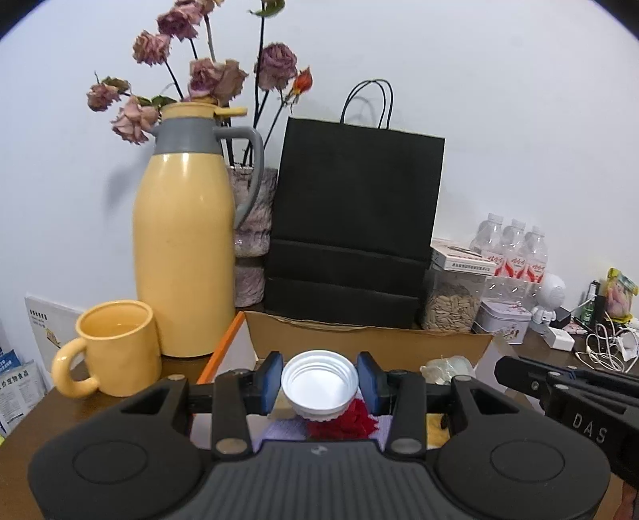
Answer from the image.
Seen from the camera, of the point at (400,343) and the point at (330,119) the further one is the point at (330,119).
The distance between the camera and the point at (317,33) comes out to 428 mm.
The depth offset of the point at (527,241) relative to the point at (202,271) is 201 mm.
